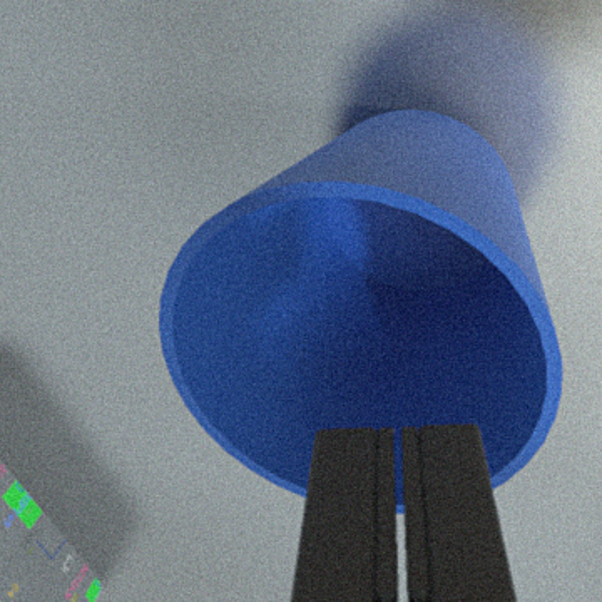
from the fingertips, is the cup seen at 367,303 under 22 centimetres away yep
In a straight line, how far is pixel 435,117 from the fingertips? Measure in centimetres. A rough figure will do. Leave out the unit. 12
